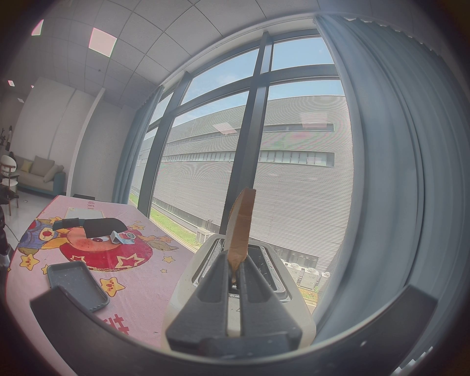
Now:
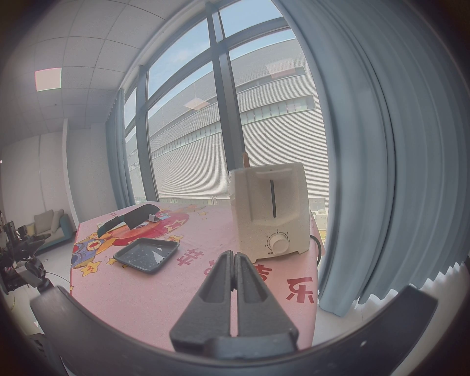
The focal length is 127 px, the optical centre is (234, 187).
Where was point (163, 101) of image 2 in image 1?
[191, 113]
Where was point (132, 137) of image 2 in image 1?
[152, 135]
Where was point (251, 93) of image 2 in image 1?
[278, 135]
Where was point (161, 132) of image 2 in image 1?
[181, 142]
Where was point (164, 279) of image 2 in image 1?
out of view
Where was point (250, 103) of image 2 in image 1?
[274, 144]
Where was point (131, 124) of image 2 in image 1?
[155, 123]
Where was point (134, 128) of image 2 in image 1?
[156, 128]
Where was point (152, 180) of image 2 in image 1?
[151, 184]
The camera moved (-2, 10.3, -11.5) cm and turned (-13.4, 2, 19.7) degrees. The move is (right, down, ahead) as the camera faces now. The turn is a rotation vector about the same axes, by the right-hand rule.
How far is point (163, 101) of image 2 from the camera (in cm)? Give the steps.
Same point in image 1: (191, 113)
Lens distortion: too large to triangulate
Depth by eye ≈ 119.5 cm
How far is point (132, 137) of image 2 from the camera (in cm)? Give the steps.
Same point in image 1: (152, 135)
Lens distortion: too large to triangulate
Depth by eye ≈ 177.1 cm
